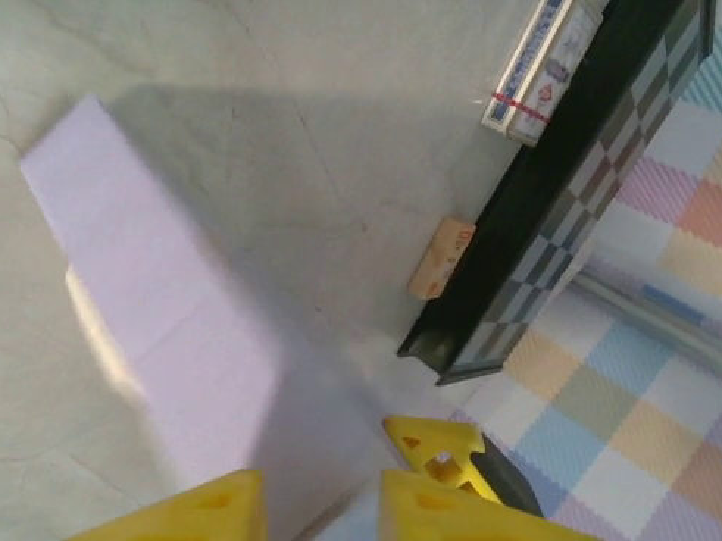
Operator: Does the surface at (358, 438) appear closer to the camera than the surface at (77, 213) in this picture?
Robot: Yes
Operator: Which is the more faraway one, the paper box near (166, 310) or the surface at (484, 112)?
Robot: The surface at (484, 112)
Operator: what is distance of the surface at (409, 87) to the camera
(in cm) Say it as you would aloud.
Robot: Twenty-nine centimetres
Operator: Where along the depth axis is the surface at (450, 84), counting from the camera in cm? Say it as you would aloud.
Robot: Thirty-two centimetres
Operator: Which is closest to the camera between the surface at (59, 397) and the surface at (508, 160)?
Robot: The surface at (59, 397)
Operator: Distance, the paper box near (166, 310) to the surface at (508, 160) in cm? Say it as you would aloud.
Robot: Thirty-six centimetres
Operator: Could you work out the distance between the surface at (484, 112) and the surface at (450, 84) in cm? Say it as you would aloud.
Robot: Five centimetres
